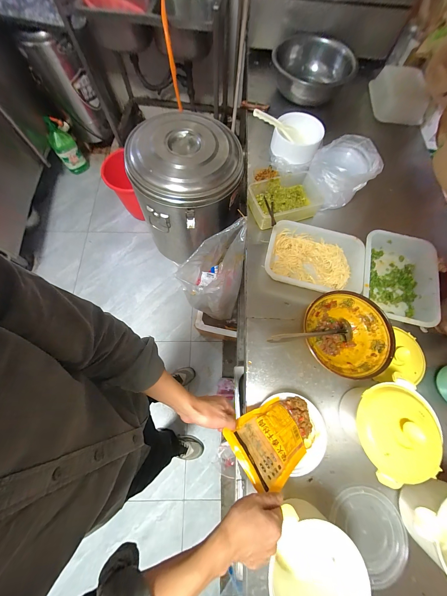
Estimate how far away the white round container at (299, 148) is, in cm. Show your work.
Endpoints: (271, 138), (323, 138)
Real size ~ 19.0 cm
Size in the image = 323 - 271 = 52 px
Focal length ~ 220 px
Depth = focal length * real size / size in the image = 220 * 19.0 / 52 = 80.4 cm
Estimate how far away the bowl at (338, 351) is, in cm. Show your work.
Endpoints: (304, 330), (393, 331)
Real size ~ 24.6 cm
Size in the image = sqrt((393 - 304)**2 + (331 - 330)**2) = 89 px
Depth = focal length * real size / size in the image = 220 * 24.6 / 89 = 60.8 cm
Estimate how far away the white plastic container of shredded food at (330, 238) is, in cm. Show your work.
Endpoints: (267, 247), (364, 271)
Real size ~ 30.9 cm
Size in the image = sqrt((364 - 267)**2 + (271 - 247)**2) = 100 px
Depth = focal length * real size / size in the image = 220 * 30.9 / 100 = 68.0 cm
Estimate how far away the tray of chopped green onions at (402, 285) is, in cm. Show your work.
Endpoints: (402, 235), (402, 323)
Real size ~ 27.0 cm
Size in the image = 323 - 235 = 88 px
Depth = focal length * real size / size in the image = 220 * 27.0 / 88 = 67.5 cm
